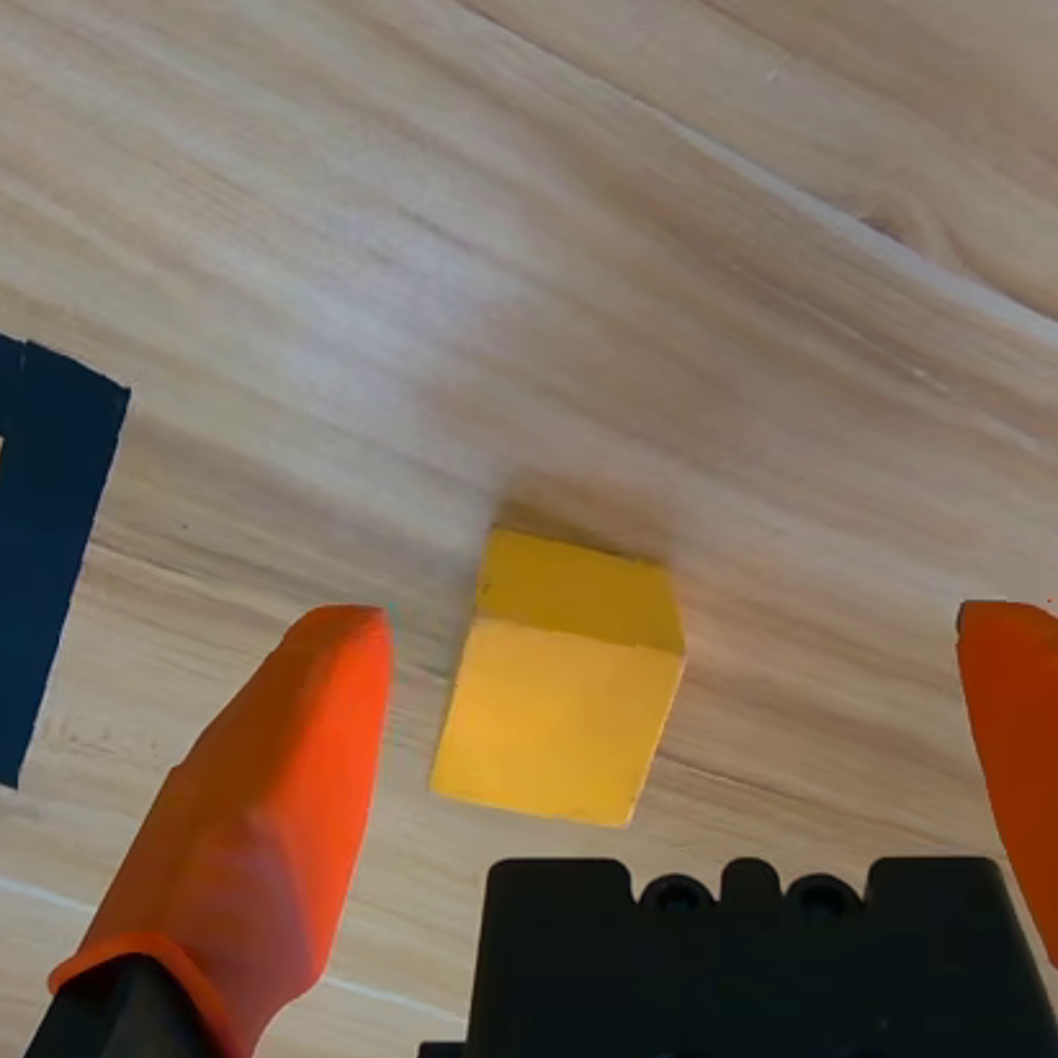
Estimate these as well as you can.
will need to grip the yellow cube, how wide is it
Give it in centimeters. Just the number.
3.7
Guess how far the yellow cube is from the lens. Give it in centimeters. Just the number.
17.6
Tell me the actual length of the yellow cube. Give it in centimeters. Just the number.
5.3
